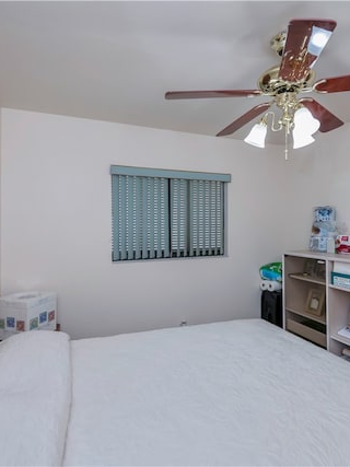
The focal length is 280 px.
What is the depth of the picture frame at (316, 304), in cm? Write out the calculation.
Endpoints: (316, 288), (316, 315)
Real span ≈ 26.0 cm
Span in pixels = 315 − 288 = 27 px
Depth = focal length × real span ÷ span in pixels = 280 × 26.0 ÷ 27 = 269.6 cm
